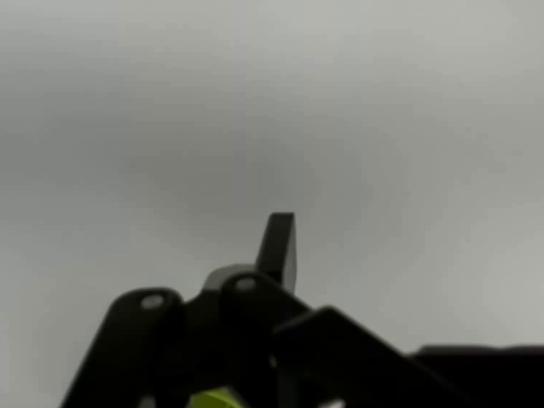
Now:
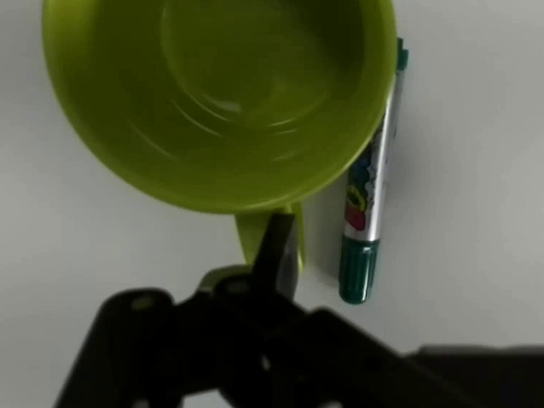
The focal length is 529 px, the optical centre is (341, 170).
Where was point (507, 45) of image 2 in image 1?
hidden
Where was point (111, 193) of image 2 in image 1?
out of view
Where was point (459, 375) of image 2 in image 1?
on the gripper
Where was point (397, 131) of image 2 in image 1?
hidden
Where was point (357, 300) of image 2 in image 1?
out of view
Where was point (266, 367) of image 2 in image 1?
on the gripper
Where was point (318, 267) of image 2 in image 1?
out of view
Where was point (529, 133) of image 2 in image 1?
hidden
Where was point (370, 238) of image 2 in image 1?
out of view
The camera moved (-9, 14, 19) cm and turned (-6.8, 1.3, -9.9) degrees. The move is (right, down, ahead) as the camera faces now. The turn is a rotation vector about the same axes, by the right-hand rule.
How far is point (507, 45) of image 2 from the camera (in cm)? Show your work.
Match in image 1: hidden, so can't triangulate
Estimated depth ≈ 22.8 cm
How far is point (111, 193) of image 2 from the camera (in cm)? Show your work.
Match in image 1: out of view, so can't triangulate
Estimated depth ≈ 23.5 cm
